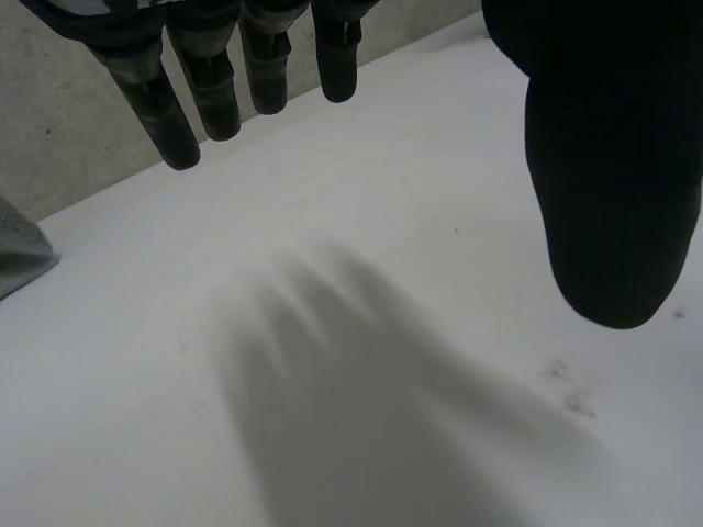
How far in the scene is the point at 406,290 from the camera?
0.718 feet

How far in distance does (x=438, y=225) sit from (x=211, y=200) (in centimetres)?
25.6

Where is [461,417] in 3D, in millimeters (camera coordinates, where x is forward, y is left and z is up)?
(153, -39, -54)

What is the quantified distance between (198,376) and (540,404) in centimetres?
15.9

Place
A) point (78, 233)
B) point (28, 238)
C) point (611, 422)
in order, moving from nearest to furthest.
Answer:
1. point (611, 422)
2. point (28, 238)
3. point (78, 233)

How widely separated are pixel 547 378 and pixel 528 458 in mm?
32

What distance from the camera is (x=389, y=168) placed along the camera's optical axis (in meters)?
0.345

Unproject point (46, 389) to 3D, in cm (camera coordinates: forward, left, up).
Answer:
(25.0, 17.9, -7.1)

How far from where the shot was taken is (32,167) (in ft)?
1.963

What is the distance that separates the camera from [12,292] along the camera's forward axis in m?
0.392

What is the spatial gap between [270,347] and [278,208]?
0.164 metres

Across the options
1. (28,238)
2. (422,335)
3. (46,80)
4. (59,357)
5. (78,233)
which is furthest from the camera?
(46,80)

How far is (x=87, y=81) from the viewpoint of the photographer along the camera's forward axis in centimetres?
59.2

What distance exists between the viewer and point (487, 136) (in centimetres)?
33.5

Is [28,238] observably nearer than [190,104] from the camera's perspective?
Yes

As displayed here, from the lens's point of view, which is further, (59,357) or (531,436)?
(59,357)

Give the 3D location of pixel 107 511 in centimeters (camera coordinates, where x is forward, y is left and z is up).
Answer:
(16.8, 9.7, -9.6)

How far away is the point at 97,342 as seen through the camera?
274mm

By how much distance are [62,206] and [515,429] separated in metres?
0.701

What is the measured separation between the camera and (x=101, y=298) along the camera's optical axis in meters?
0.325

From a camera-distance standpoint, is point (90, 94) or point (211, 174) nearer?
point (211, 174)

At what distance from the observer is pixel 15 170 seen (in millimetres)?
591

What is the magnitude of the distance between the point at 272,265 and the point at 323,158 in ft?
0.557
